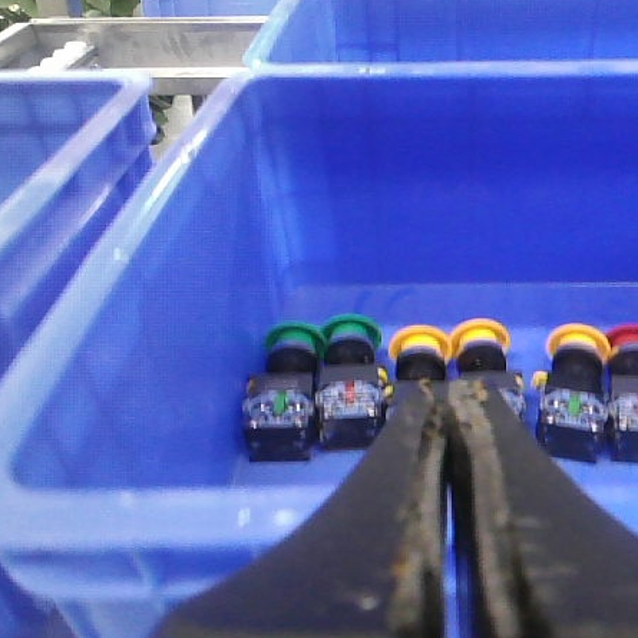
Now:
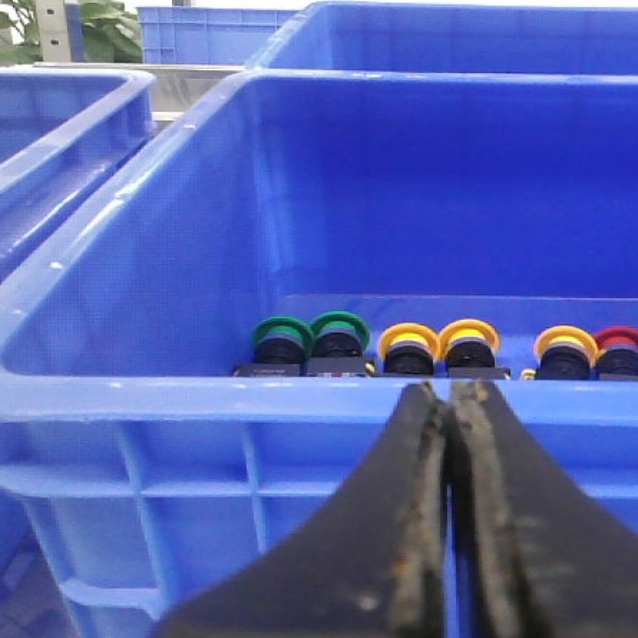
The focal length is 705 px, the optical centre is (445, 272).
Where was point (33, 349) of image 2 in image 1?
[44, 441]
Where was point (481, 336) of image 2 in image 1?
[492, 337]
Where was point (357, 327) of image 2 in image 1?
[369, 329]
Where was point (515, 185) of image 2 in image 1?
[525, 176]
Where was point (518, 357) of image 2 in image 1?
[529, 353]
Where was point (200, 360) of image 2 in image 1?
[213, 383]
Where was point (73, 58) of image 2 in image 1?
[69, 6]
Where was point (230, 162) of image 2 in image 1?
[233, 173]
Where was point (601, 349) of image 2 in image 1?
[613, 347]
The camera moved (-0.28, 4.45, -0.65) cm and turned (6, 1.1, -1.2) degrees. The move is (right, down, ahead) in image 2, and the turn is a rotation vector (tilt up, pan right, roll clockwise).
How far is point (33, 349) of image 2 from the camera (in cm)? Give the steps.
Match in image 1: (44, 441)
Lens distortion: small
Without the rotation = (44, 441) rotated by (-6, -1.1, 1.2) degrees = (9, 515)
Disparity in y = 515 - 349 = 166 px
Pixels from centre = 515 - 272 = 243 px
Depth = (focal length × move down - pixels from centre × move ahead) / disparity = (705 × 4.45 - 243 × (-0.65)) / 166 = (3137.25 - (-157.95)) / 166 = 3295.2 / 166 = 19.9 cm
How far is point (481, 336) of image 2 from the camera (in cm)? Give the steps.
Match in image 1: (492, 337)
Lens distortion: small
Without the rotation = (492, 337) rotated by (-6, -1.1, 1.2) degrees = (477, 413)
Disparity in y = 413 - 336 = 77 px
Pixels from centre = 413 - 272 = 141 px
Depth = (focal length × move down - pixels from centre × move ahead) / disparity = (705 × 4.45 - 141 × (-0.65)) / 77 = (3137.25 - (-91.65)) / 77 = 3228.9 / 77 = 41.9 cm
